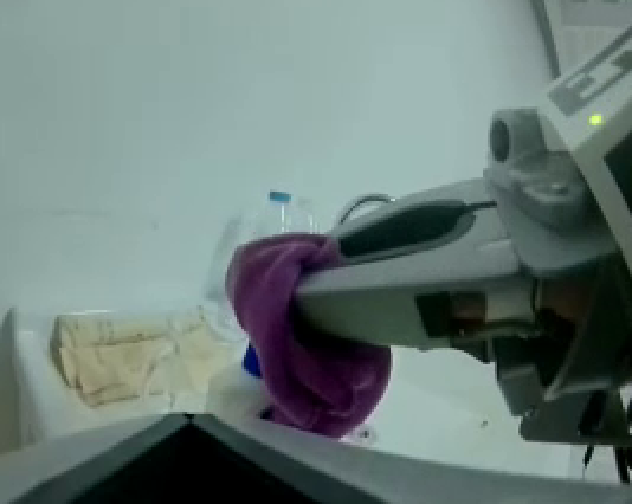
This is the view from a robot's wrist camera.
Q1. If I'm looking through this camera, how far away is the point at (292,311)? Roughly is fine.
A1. 163 mm.

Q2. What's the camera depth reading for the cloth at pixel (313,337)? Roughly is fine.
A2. 166 mm.

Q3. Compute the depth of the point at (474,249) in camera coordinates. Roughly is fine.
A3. 136 mm.

